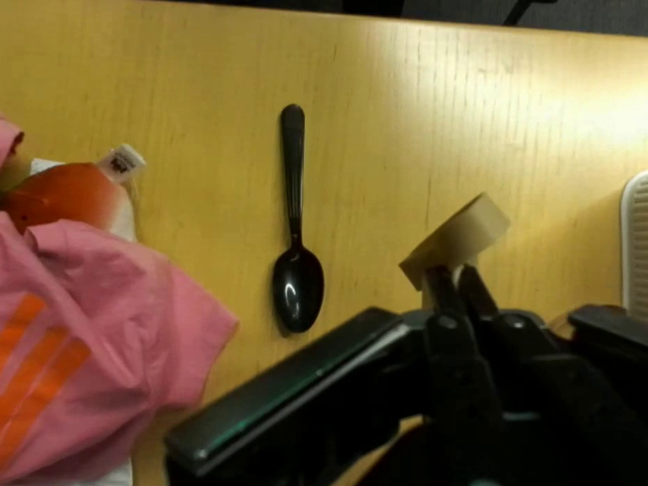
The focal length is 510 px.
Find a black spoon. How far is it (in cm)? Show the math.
Location: (296, 277)
Edges: (297, 105), (297, 333)
Span in the image = 333 - 105 = 228 px
Real span ~ 15.7 cm
Depth = focal length * real span / span in the image = 510 * 15.7 / 228 = 35.1 cm
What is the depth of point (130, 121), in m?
0.357
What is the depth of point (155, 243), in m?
0.354
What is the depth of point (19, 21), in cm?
35.8
